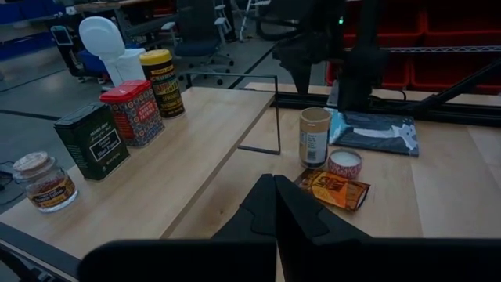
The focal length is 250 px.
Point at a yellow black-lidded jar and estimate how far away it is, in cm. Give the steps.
Location: (163, 82)
Edge pixels: (153, 50), (175, 116)
Span in the image = sqrt((175 - 153)**2 + (116 - 50)**2) = 70 px
Physical span ~ 10.9 cm
Depth = focal length * physical span / span in the image = 250 * 10.9 / 70 = 38.9 cm
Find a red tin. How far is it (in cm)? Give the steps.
Location: (134, 112)
Edge pixels: (121, 83), (151, 140)
Span in the image = sqrt((151 - 121)**2 + (140 - 83)**2) = 64 px
Physical span ~ 9.0 cm
Depth = focal length * physical span / span in the image = 250 * 9.0 / 64 = 35.2 cm
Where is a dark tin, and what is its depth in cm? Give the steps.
Location: (92, 141)
Edge pixels: (78, 110), (109, 173)
Span in the image = sqrt((109 - 78)**2 + (173 - 110)**2) = 70 px
Physical span ~ 8.4 cm
Depth = focal length * physical span / span in the image = 250 * 8.4 / 70 = 30.0 cm
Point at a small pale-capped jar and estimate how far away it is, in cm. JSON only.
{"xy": [45, 182], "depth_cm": 26.4}
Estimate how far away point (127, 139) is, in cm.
36.7
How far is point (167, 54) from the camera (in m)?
0.399
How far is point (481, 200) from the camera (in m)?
0.413
